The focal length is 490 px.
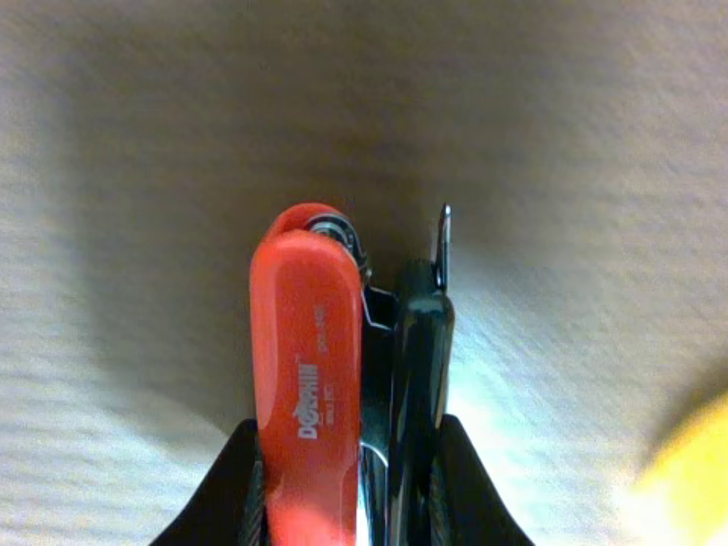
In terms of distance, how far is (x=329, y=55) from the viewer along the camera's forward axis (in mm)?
77

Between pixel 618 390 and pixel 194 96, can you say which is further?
pixel 618 390

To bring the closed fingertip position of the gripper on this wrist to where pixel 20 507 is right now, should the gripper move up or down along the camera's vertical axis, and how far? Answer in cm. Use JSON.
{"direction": "down", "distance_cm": 1.8}

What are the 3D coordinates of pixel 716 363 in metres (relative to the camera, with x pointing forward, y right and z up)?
(0.105, 0.072, -0.019)

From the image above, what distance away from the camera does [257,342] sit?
70 millimetres

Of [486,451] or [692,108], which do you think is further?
[486,451]

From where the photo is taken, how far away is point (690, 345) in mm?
103

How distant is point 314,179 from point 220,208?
17mm

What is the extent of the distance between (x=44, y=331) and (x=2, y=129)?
0.037 meters

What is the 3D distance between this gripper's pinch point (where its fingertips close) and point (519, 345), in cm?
4.2

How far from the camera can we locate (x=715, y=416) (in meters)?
0.106

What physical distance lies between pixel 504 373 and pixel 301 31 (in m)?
0.074

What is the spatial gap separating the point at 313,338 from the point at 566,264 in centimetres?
5.2

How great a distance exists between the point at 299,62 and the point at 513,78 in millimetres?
35

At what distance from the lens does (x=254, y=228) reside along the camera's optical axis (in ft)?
0.281

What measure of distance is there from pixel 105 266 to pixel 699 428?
12.3 cm

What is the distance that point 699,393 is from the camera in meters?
0.107

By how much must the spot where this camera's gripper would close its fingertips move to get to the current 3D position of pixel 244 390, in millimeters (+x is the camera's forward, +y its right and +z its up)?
(2, -17, 11)

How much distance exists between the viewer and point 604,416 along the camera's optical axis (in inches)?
4.23

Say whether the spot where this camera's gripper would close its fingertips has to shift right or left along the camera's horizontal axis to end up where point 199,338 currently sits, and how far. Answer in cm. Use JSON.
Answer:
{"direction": "left", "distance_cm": 2.5}

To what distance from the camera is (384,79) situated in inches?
3.12

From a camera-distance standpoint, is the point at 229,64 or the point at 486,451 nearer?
the point at 229,64

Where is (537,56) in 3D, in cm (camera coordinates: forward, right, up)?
(8.1, 2.8, 3.5)

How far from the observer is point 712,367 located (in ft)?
0.345

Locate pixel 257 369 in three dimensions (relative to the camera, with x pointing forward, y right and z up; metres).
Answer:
(0.072, -0.016, -0.014)
